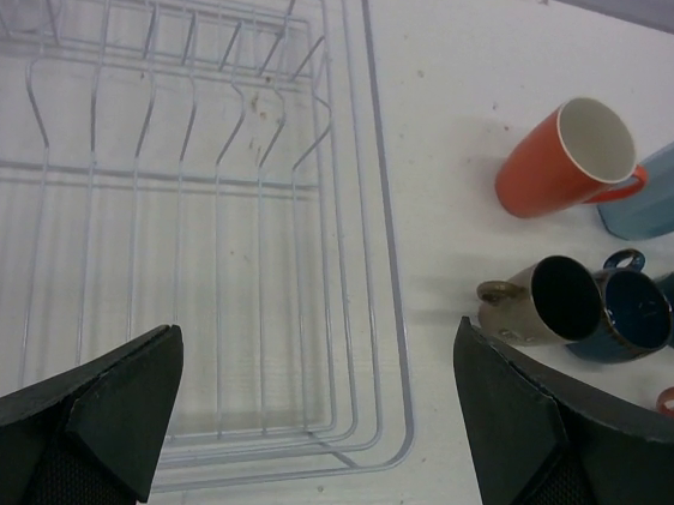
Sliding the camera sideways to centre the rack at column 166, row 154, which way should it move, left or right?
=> Left.
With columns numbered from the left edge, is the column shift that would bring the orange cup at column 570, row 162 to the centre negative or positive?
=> Negative.
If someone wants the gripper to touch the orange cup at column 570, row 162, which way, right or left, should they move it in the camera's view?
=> Right.
